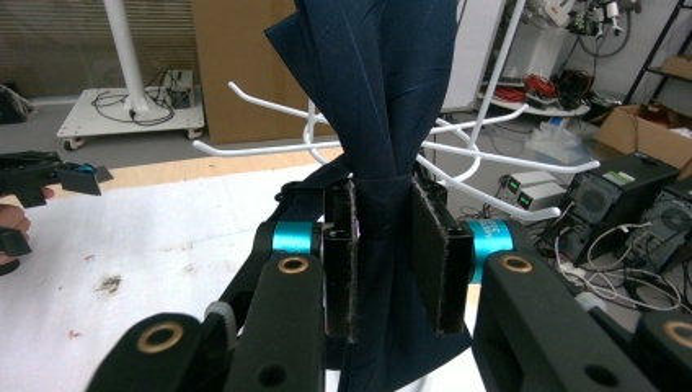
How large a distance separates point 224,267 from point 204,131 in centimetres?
184.6

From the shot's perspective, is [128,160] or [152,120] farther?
[152,120]

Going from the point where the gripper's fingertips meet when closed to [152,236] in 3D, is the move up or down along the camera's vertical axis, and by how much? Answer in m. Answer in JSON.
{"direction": "down", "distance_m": 0.041}

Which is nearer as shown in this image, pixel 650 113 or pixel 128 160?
pixel 128 160

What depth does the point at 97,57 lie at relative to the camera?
2.042 meters

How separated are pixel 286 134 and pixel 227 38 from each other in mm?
612

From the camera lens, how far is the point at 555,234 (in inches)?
55.75

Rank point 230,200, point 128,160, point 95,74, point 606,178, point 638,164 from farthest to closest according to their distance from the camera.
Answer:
1. point 95,74
2. point 128,160
3. point 638,164
4. point 606,178
5. point 230,200

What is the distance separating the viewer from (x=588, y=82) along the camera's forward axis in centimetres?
262.9

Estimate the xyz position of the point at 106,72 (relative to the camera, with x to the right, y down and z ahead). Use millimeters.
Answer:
(-1428, -731, 2099)

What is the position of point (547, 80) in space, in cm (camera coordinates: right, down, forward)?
(146.4, -83.1, 256.3)

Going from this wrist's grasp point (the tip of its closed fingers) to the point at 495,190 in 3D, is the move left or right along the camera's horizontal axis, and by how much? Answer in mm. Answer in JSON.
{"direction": "right", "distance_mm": 790}

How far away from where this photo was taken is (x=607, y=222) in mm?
1279

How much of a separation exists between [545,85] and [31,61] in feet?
10.499

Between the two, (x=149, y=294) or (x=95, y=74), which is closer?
(x=149, y=294)

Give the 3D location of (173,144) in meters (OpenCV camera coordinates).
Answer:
(-0.930, -0.273, 1.907)

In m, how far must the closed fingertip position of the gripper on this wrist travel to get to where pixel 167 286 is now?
0.320

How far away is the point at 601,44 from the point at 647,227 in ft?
6.708

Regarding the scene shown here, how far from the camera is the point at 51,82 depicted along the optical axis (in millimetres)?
2043

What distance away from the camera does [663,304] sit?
1259mm

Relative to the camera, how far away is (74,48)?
198.4 cm

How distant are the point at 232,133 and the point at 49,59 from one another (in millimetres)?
1092

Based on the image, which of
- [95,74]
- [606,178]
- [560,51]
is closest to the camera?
[606,178]

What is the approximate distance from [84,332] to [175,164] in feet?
1.065

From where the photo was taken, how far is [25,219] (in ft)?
1.131

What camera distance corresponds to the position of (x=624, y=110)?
2.074 meters

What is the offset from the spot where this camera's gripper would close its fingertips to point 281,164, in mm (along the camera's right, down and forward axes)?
(-116, -58, 474)
